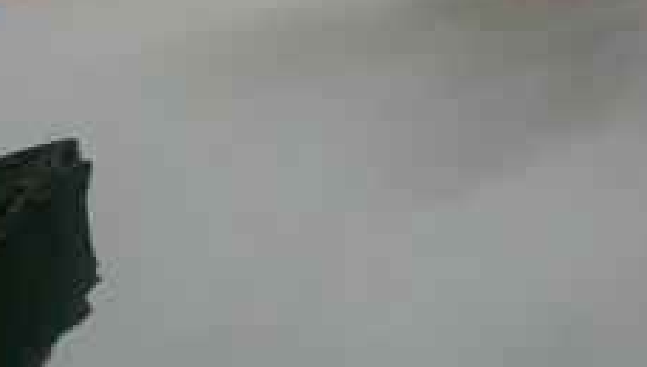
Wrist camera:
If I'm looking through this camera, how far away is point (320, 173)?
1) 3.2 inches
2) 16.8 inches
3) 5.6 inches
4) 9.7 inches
4
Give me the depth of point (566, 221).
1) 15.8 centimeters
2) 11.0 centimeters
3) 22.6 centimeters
3
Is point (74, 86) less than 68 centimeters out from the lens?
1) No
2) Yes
2
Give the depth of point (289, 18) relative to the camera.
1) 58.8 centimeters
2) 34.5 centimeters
2
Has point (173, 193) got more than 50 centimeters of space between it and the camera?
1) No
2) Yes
1
